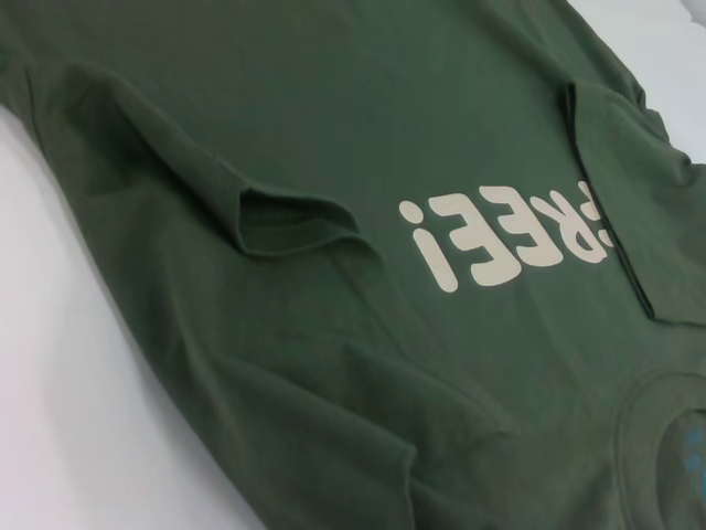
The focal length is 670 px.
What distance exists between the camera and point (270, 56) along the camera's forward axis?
1.104 feet

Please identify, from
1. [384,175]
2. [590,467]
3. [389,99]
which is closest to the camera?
[590,467]

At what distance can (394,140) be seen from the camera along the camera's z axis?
34.6 cm

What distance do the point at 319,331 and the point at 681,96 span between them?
50.8cm

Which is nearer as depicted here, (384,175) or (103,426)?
(103,426)

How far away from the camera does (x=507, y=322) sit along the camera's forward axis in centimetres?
30.3

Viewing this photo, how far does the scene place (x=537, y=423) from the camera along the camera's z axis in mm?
274

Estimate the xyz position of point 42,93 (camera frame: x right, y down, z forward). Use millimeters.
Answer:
(-102, -59, 229)

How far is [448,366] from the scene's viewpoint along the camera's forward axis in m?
0.27

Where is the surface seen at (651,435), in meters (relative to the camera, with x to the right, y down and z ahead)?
(0.137, 0.074, 0.303)

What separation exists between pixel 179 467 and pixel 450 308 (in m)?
0.14

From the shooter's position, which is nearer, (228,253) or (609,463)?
(228,253)

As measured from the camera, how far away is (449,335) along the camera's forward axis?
280 millimetres

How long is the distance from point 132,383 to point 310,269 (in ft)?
0.26

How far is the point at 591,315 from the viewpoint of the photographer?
337mm

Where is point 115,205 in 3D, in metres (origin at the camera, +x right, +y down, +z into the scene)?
(-0.076, -0.021, 0.223)

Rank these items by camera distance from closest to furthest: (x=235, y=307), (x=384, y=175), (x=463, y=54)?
1. (x=235, y=307)
2. (x=384, y=175)
3. (x=463, y=54)

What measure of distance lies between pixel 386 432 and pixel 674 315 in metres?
0.23

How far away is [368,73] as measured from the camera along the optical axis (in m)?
0.37

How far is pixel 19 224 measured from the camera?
0.716 ft

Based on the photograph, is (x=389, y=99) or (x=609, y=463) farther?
(x=389, y=99)

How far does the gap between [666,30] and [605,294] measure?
19.04 inches

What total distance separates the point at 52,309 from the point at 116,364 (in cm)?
2.6
